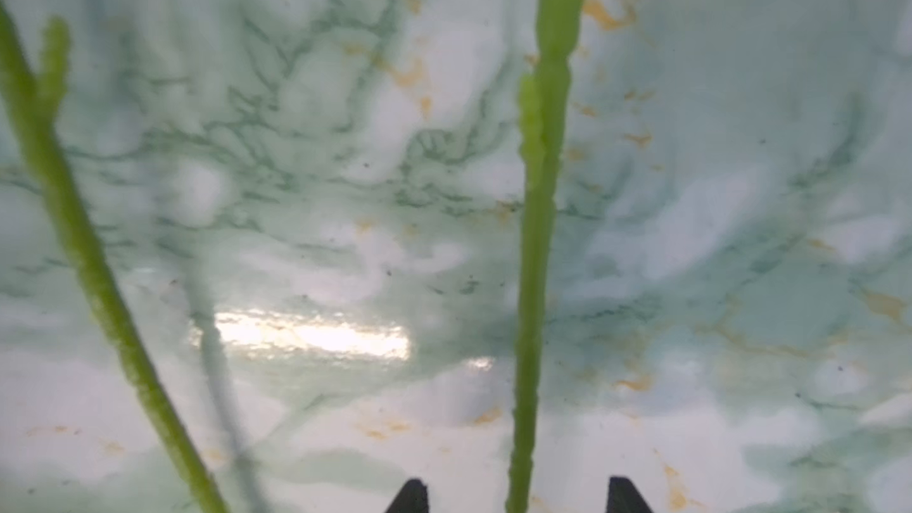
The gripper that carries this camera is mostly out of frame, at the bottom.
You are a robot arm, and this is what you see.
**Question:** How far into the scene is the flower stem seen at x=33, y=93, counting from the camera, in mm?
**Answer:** 80

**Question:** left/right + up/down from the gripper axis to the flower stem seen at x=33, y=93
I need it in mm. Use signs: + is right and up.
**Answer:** -90, 78

